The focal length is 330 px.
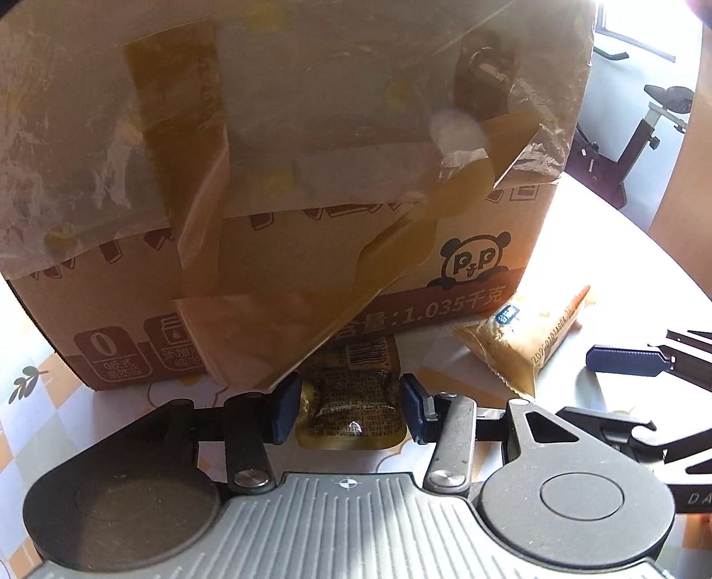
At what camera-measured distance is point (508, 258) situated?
0.592ft

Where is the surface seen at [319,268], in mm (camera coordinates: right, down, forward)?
(-12, -13, 133)

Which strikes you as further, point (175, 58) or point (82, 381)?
point (82, 381)

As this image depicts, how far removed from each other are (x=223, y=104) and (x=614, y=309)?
29.9cm

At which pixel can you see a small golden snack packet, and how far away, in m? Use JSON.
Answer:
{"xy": [351, 409], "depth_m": 0.142}

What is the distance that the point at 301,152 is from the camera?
103 millimetres

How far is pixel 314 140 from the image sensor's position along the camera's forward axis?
0.101 meters

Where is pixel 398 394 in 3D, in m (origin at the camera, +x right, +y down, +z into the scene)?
(0.022, 0.040, 0.142)

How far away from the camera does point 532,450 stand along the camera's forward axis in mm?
64

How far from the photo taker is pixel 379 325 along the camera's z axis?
0.186 m

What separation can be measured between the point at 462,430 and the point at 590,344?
180mm

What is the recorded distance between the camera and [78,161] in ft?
0.254

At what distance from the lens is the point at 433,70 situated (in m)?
0.094

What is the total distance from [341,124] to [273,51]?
34 millimetres

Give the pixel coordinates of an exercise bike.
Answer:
(645,124)

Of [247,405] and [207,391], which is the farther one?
[207,391]

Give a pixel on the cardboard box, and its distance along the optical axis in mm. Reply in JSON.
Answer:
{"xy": [467, 285], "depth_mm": 185}

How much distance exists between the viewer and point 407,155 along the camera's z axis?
0.114 meters

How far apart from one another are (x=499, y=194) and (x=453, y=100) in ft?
0.193

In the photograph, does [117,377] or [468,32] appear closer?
[468,32]
